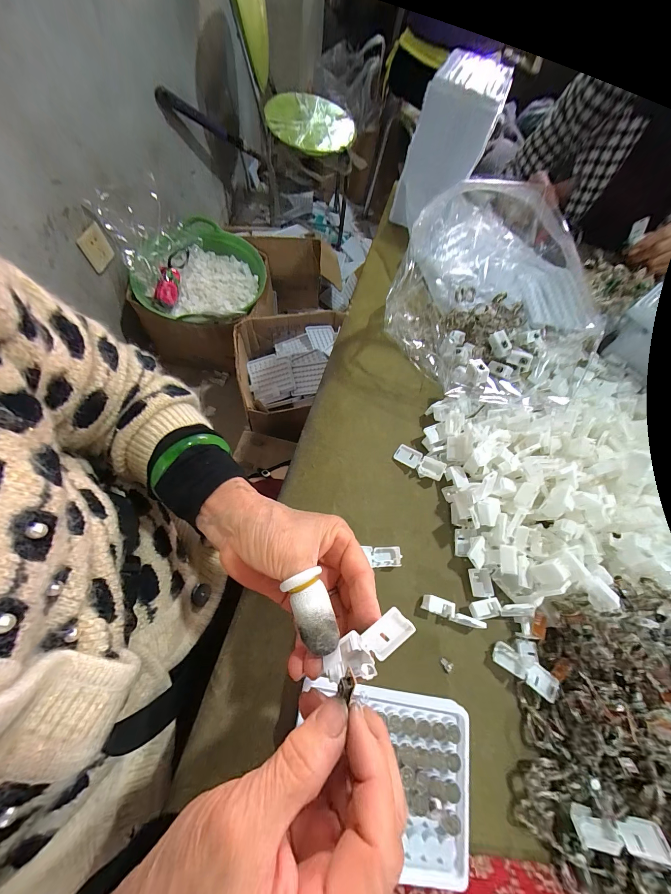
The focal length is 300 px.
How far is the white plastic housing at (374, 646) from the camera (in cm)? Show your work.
Edge pixels: (399, 611), (335, 684)
True span ≈ 5.6 cm
Span in pixels = sqrt((399 - 335)^2 + (684 - 611)^2) = 97 px
Depth = focal length * true span / span in pixels = 300 * 5.6 / 97 = 17.3 cm
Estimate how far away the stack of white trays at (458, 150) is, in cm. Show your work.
Edge pixels: (469, 51), (409, 230)
True span ≈ 28.2 cm
Span in pixels = sqrt((469 - 409)^2 + (230 - 51)^2) = 189 px
Depth = focal length * true span / span in pixels = 300 * 28.2 / 189 = 44.8 cm
